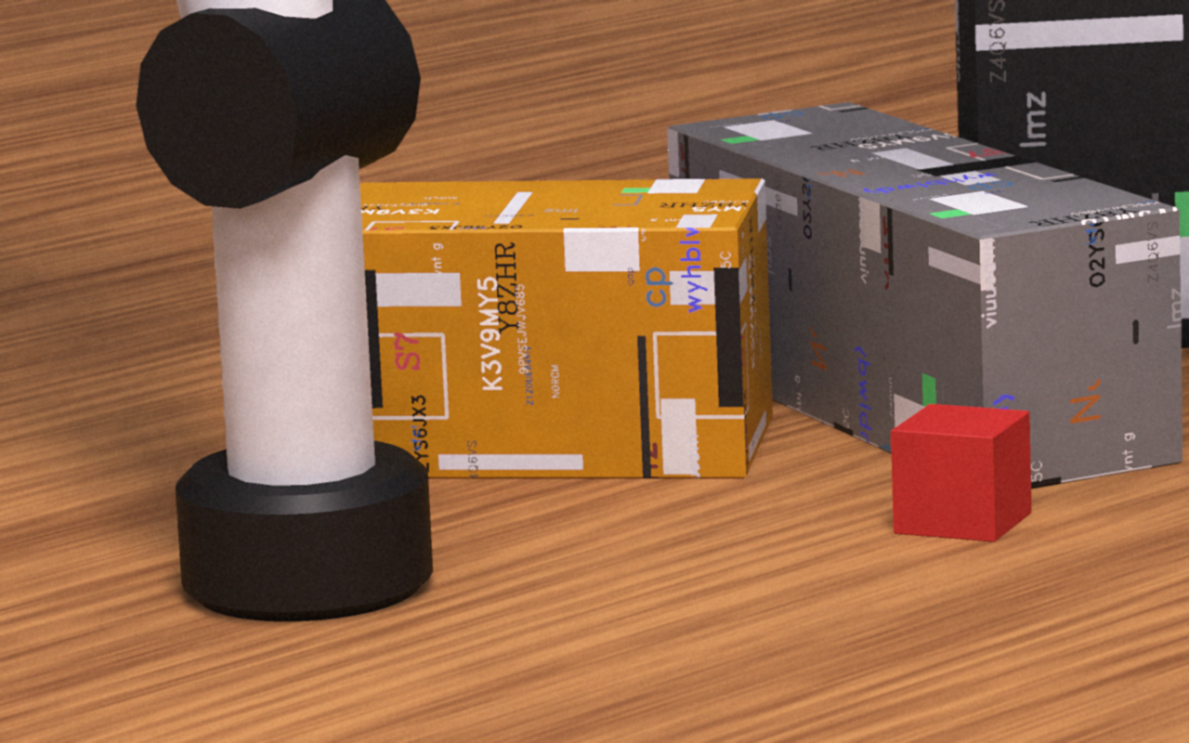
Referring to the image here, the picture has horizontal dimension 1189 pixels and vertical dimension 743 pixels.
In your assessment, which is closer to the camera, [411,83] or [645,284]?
[411,83]

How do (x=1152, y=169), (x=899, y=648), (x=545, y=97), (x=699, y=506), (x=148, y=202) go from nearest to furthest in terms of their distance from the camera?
(x=899, y=648) < (x=699, y=506) < (x=1152, y=169) < (x=148, y=202) < (x=545, y=97)

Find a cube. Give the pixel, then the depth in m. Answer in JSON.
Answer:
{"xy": [961, 472], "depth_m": 1.338}

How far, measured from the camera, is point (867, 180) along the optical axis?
4.745 ft

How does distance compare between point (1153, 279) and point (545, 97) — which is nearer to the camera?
point (1153, 279)

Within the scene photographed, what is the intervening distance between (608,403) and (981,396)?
0.112 m

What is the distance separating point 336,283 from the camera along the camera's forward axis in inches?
50.68

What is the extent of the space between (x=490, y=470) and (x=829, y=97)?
589mm

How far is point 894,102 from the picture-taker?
1965 millimetres

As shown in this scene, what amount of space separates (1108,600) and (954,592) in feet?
0.138

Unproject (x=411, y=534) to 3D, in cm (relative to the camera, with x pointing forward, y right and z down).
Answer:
(130.2, -4.9, 4.4)

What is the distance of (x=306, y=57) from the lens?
1.261 m

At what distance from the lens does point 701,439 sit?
4.635 feet

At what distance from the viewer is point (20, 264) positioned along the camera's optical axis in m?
1.738

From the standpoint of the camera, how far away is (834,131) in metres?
1.521

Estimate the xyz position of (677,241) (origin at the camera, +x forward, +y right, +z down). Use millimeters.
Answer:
(1399, 24, -37)

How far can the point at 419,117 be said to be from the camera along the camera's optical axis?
1.976 metres

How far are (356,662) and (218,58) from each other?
162mm
